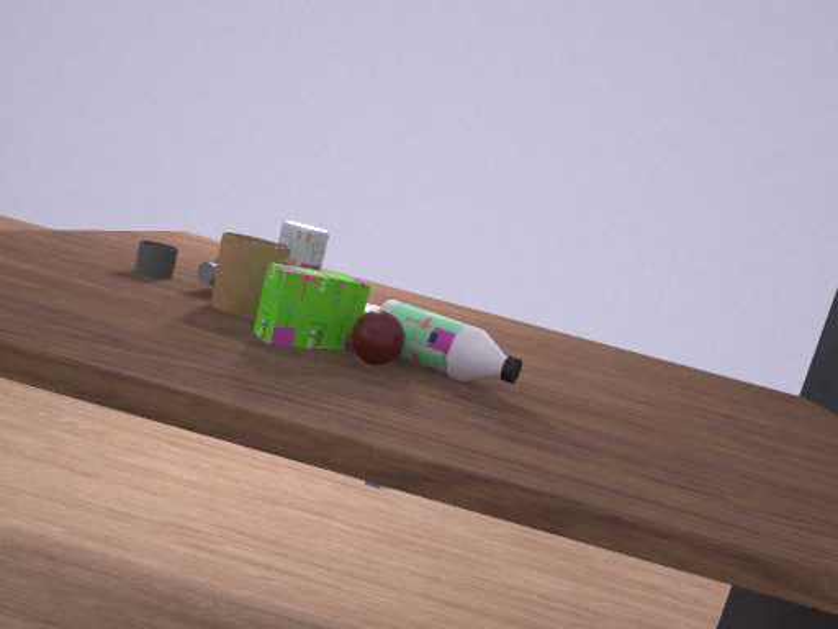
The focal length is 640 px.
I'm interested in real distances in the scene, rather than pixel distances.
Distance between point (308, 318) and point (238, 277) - 136mm
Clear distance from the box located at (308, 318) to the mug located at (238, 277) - 44mm
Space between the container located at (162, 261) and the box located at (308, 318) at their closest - 255mm
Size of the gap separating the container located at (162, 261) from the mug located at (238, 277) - 106mm
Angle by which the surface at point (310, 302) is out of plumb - 0°
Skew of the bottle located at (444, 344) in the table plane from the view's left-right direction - 29°
